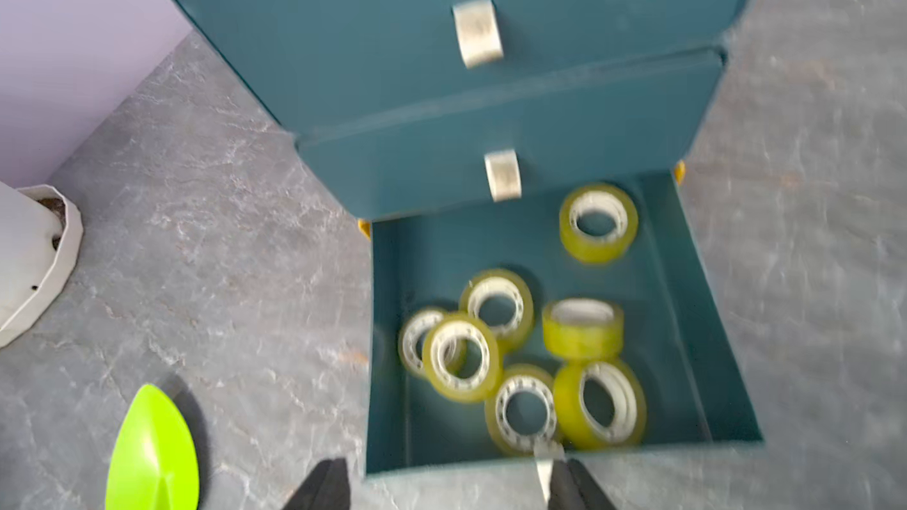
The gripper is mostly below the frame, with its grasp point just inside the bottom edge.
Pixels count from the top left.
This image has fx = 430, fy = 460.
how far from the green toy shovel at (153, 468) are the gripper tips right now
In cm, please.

29.9 cm

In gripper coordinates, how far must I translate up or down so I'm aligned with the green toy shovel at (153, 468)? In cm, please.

down: 17.3 cm

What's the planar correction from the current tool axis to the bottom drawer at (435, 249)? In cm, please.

left: 0.8 cm, down: 6.0 cm

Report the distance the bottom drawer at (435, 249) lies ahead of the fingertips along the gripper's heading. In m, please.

0.224 m

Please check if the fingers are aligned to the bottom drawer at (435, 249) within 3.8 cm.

no

